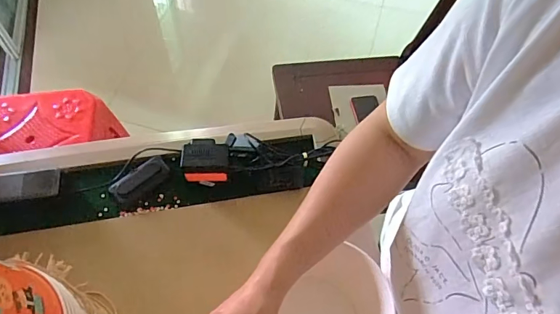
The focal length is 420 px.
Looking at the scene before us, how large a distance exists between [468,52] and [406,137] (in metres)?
0.110

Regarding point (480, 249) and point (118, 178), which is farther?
point (118, 178)

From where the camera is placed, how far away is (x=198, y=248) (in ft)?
2.128

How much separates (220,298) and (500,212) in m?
0.448

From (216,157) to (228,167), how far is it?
0.083 feet

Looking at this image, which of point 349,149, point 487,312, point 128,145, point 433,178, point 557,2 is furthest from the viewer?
point 128,145

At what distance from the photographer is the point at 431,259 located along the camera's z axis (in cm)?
37.3

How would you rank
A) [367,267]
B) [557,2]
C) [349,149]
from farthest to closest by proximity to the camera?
[367,267], [349,149], [557,2]

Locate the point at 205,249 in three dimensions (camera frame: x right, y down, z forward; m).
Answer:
(-0.119, 0.147, 0.650)

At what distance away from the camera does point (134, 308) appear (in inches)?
23.33

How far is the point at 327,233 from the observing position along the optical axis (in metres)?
0.421

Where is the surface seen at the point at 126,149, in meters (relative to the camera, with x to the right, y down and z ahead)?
(-0.273, -0.014, 0.724)

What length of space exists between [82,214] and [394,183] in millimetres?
507

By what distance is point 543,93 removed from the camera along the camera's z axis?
0.270 meters

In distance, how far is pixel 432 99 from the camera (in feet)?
1.184

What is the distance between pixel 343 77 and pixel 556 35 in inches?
39.91

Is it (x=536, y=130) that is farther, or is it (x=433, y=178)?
(x=433, y=178)

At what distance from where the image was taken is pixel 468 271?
323mm

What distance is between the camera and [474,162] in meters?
0.313

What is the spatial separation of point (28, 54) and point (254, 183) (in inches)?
83.52

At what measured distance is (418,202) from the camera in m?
0.386

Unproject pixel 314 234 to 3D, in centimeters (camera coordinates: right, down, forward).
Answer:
(3.4, 7.7, 41.3)

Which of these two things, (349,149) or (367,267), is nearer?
(349,149)
